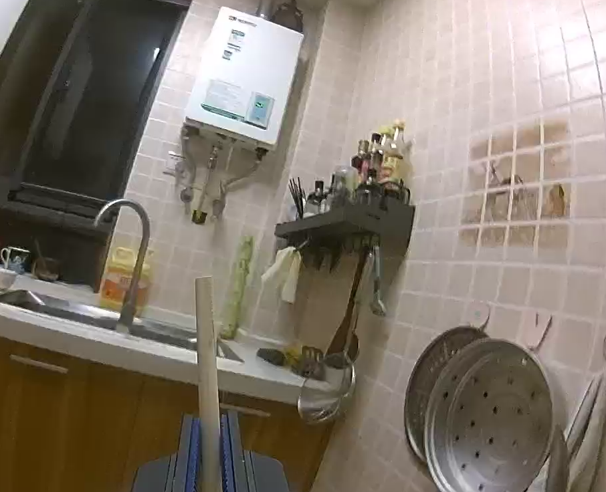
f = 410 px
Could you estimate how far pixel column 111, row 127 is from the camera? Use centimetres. 143.5
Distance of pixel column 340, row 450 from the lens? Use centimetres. 95.6
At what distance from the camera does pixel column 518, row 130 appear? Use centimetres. 73.4
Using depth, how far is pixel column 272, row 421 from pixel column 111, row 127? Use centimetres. 122.7
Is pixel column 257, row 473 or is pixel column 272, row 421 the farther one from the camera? pixel column 272, row 421
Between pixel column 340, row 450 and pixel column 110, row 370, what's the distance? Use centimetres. 60.9
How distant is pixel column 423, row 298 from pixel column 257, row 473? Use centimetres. 85.1
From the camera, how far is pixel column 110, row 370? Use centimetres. 81.1
